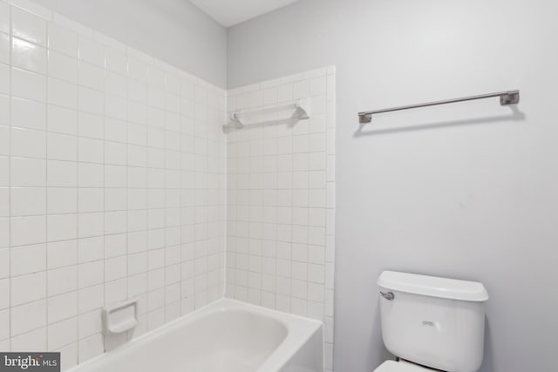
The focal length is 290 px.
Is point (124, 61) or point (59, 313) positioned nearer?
point (59, 313)

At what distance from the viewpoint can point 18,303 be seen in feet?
3.47

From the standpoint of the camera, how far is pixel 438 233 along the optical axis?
4.55 ft

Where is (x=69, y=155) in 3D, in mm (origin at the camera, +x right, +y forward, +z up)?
(-882, 1201, 128)

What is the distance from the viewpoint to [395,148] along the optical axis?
1.49 meters

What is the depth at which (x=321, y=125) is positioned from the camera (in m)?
1.69

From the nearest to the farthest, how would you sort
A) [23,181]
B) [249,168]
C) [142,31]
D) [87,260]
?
[23,181] → [87,260] → [142,31] → [249,168]

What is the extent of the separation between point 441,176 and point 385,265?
53 centimetres

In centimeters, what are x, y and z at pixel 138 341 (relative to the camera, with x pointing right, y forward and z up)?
(-71, 144, -78)

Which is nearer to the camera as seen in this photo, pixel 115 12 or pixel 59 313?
pixel 59 313

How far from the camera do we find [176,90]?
1.68 metres

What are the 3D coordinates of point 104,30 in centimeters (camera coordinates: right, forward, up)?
(-82, 133, 72)

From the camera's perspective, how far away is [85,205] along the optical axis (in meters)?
1.26

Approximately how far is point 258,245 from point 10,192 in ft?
4.15

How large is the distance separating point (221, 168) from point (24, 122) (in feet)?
3.63

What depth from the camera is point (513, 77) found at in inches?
49.1

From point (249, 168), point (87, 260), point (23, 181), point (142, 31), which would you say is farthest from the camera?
point (249, 168)

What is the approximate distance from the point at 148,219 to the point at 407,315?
1359mm

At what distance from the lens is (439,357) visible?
1208mm

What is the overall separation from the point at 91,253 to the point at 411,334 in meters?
1.48

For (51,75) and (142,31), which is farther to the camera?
(142,31)

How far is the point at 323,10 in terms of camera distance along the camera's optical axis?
1703mm

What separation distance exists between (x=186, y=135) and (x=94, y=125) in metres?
0.53
